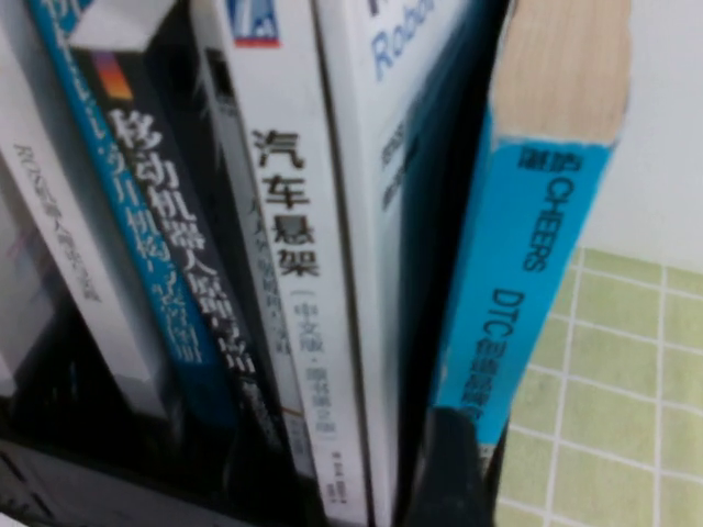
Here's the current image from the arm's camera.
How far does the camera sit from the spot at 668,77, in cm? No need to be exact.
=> 35 cm.
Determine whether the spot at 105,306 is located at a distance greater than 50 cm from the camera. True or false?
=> False.
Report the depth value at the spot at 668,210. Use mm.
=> 406 mm.
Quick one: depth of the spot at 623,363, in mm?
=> 382 mm.
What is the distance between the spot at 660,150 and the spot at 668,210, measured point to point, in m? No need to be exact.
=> 0.04 m.
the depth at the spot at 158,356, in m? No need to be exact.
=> 0.26 m.
